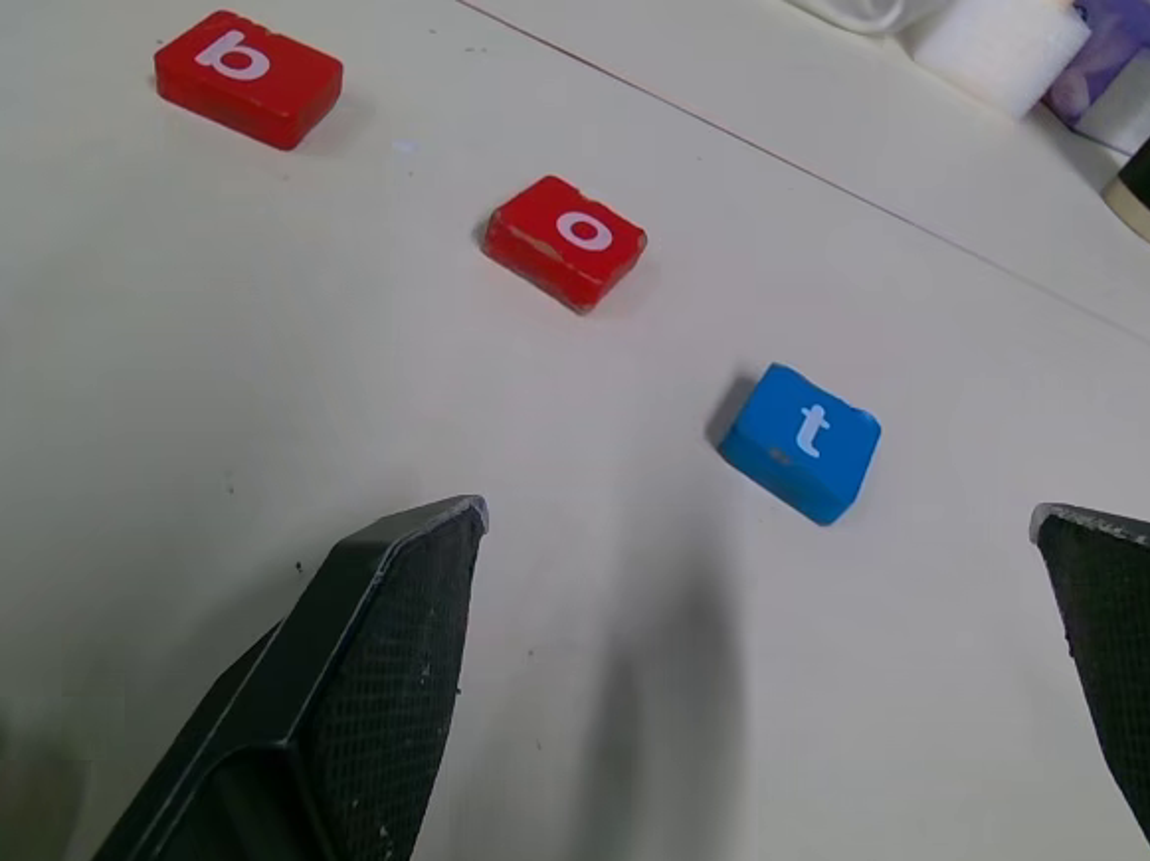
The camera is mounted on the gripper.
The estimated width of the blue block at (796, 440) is 3 cm.
